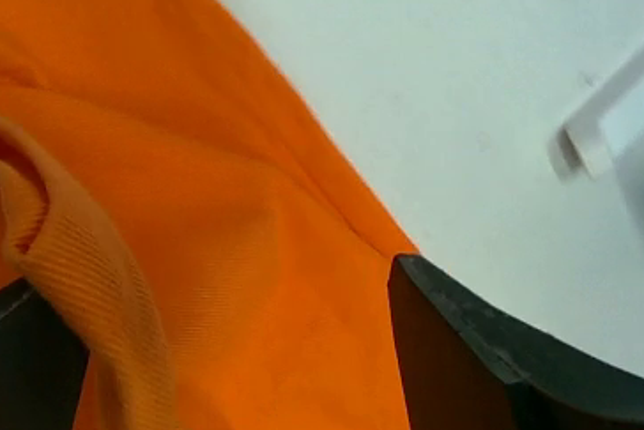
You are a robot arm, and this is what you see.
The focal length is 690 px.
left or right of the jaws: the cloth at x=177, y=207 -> left
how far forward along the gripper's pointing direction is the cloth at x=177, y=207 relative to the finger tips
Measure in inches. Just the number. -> 3.3
